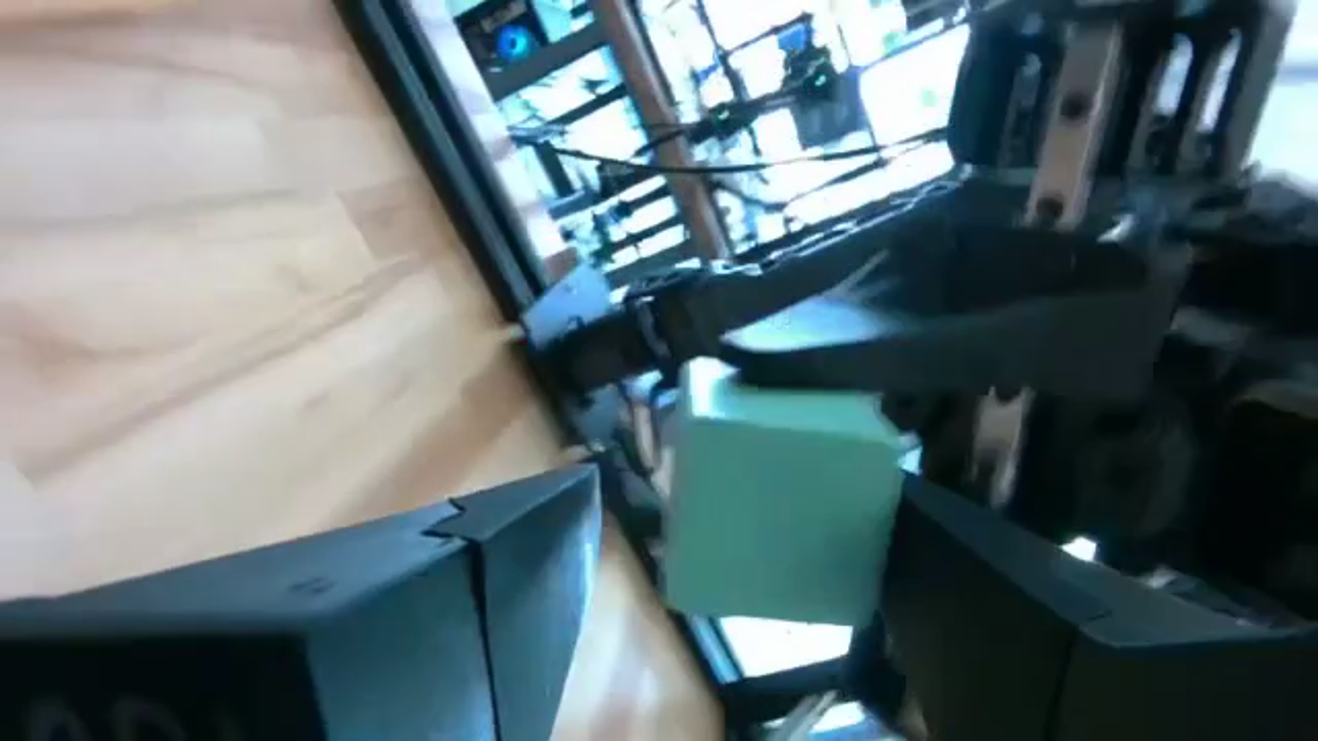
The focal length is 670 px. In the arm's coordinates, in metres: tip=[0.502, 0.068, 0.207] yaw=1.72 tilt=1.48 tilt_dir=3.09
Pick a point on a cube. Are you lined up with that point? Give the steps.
Cube: at (783, 513)
Spot straight below the gripper: left of the image
Offset right in the image ≈ -0.005 m (measured in the arm's xy plane; from this camera angle, the point appears right of the landing spot)
Offset up in the image ≈ -0.013 m
Image right, in the arm's axes = (cos(yaw), sin(yaw)) = (cos(1.72), sin(1.72)) = (-0.149, 0.989)
Image up, in the arm's axes = (-sin(yaw), cos(yaw)) = (-0.989, -0.149)
Move = offset right × image right + offset up × image up = -0.005 × (-0.149, 0.989) + (-0.013) × (-0.989, -0.149) = (0.014, -0.003) m
New position = tip + move = (0.502, 0.068) + (0.014, -0.003) = (0.516, 0.065) m
Length of the move = √(0.014² + (-0.003)²) = 0.014 m
Lined up (within 0.02 m)? 0.014 < 0.02, so yes
